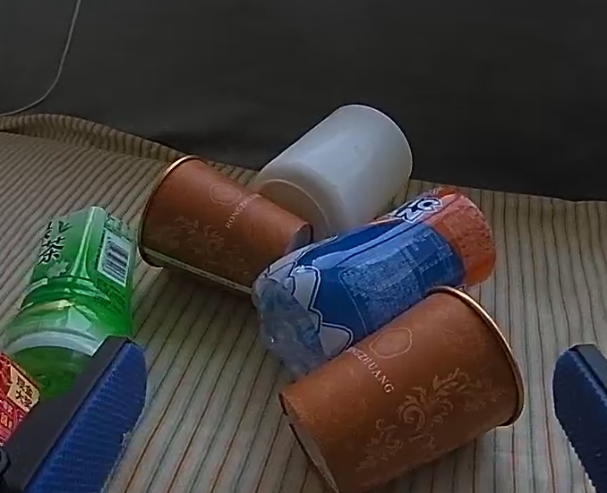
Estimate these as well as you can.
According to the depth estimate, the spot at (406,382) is 20.1 centimeters from the camera.
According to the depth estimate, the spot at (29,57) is 49.5 centimeters from the camera.
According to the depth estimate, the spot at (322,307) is 24.1 centimeters from the camera.
